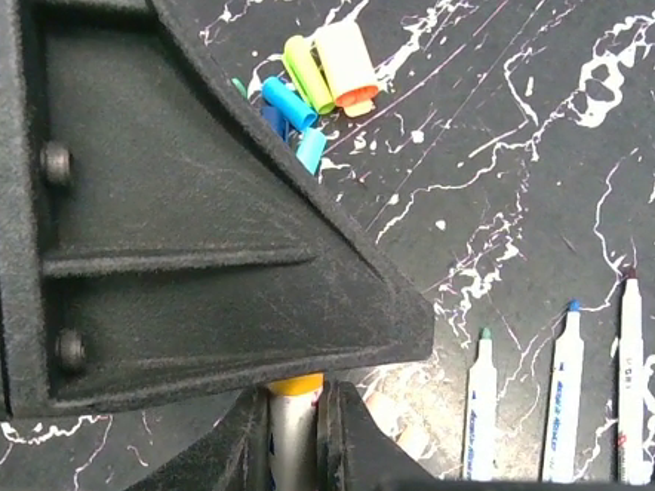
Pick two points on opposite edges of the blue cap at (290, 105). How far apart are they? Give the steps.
Real size ~ 3.3 cm
Edges: (264, 81), (311, 125)
Apparent size = sqrt((311 - 264)**2 + (125 - 81)**2) = 64 px
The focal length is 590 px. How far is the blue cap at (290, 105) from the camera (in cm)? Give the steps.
Distance from the camera = focal length * real size / apparent size = 590 * 3.3 / 64 = 30.4 cm
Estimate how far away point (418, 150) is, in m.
0.299
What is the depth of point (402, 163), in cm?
29.8
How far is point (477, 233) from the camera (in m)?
0.290
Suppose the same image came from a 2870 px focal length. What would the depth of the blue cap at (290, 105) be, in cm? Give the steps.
Distance from the camera = focal length * real size / apparent size = 2870 * 3.3 / 64 = 148.0 cm
